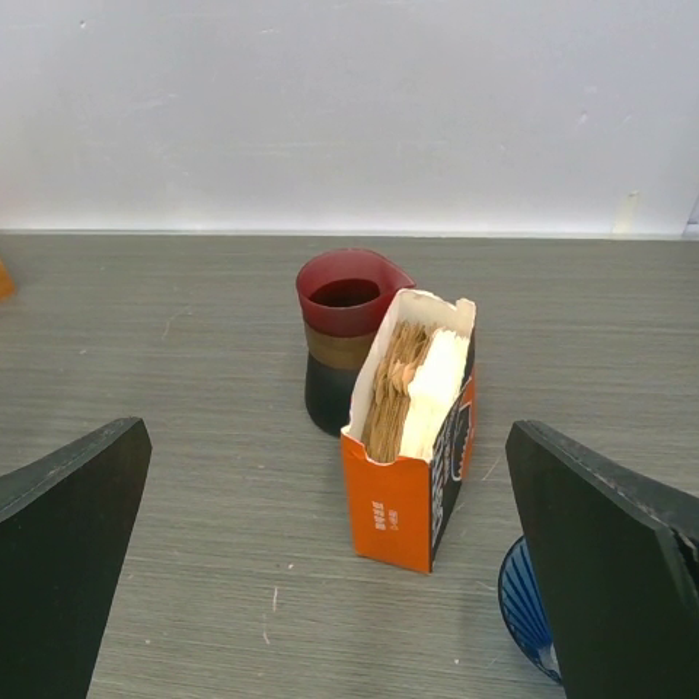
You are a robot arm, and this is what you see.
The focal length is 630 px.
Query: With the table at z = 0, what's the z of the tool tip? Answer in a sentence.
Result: The drop is 28.5 centimetres.
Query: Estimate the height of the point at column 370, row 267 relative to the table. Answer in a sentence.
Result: Its height is 11.9 centimetres.
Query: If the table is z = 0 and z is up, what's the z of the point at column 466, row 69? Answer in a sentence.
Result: Its height is 16.9 centimetres.
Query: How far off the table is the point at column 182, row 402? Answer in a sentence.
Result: It's 0.0 centimetres up.
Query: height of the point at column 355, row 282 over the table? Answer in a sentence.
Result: It's 10.7 centimetres up.
